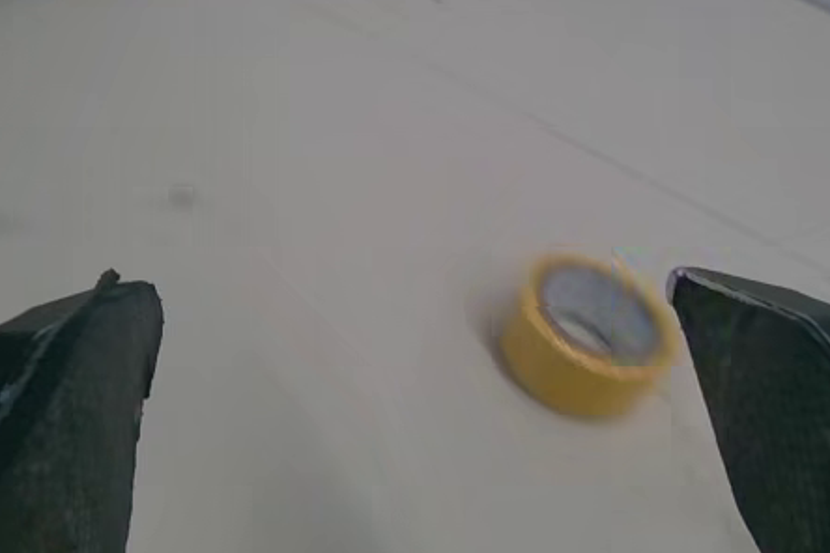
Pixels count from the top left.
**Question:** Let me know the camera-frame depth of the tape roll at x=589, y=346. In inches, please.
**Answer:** It's 7.5 inches away.

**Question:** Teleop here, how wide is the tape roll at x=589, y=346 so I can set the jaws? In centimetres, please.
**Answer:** Maybe 4.0 centimetres.

